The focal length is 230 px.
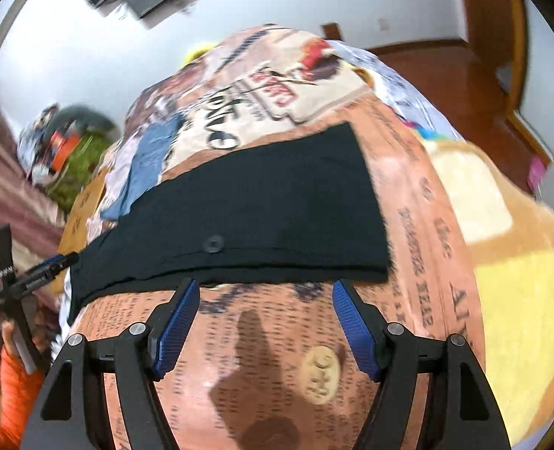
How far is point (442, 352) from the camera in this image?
58 mm

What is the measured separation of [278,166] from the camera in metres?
0.241

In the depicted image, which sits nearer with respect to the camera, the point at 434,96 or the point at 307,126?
the point at 307,126

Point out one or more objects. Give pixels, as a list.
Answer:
- yellow blanket (496, 258)

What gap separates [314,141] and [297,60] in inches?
12.69

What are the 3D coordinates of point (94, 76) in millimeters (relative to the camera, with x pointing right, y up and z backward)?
(-1269, 1059, -984)

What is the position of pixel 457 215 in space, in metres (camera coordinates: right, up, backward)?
(0.160, 0.008, -0.159)

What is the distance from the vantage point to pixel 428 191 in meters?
0.182

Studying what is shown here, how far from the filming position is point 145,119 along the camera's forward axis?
25.11 inches

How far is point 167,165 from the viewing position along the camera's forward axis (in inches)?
14.87

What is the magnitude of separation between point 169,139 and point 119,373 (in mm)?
587

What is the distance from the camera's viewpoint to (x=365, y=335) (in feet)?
0.243

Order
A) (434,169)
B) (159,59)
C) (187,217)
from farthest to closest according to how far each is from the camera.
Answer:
(159,59) > (187,217) > (434,169)

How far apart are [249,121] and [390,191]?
0.833 ft

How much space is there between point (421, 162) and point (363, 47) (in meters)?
1.650

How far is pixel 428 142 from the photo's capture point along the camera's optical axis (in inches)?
7.83

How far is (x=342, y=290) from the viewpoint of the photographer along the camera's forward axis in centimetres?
10.3
